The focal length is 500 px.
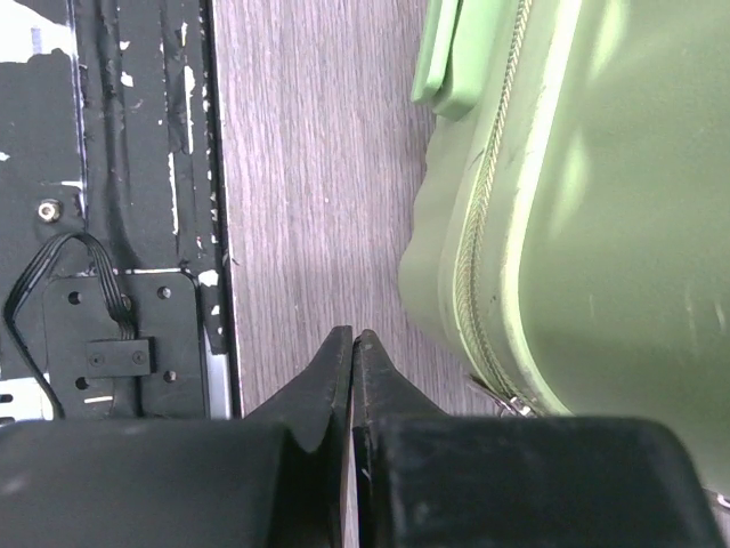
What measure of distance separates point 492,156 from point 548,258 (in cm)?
3.3

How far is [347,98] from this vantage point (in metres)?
0.247

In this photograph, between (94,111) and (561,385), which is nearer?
(561,385)

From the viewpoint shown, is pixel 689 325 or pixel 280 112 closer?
pixel 689 325

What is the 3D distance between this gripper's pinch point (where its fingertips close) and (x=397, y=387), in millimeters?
53

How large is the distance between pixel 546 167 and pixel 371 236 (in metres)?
0.153

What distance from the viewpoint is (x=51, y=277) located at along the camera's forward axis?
0.227 metres

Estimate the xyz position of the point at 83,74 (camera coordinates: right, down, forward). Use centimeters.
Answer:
(-13.2, -9.4, 23.0)

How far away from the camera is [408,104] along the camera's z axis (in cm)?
25.1

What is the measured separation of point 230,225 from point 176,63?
0.082 meters

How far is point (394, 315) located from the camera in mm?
254

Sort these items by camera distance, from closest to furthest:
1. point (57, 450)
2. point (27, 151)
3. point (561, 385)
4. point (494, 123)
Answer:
point (57, 450) → point (561, 385) → point (494, 123) → point (27, 151)

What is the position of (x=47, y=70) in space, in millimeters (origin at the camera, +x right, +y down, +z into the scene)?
(-147, -94, 226)

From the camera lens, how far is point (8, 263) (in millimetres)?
225

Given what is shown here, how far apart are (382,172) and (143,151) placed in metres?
0.117

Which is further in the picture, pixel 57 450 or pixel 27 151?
pixel 27 151

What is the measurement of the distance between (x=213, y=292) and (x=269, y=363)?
0.045 m

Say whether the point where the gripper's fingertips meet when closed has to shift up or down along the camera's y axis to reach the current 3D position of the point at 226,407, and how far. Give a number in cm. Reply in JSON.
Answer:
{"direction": "down", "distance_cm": 4.6}

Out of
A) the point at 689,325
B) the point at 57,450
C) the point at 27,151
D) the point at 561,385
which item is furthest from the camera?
the point at 27,151

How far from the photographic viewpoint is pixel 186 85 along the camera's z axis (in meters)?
0.237

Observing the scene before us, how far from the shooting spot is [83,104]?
230 millimetres

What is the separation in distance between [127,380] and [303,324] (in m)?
0.088

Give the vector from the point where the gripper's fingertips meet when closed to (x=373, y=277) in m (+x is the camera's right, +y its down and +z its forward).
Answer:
(0.009, -0.018, 0.103)

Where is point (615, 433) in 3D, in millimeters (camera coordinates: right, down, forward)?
(17, 11, 33)

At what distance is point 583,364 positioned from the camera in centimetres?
9.1

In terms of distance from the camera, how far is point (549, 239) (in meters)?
0.099

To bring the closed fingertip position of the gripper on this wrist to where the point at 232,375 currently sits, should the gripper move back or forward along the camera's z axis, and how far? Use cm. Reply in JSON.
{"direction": "forward", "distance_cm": 9.6}
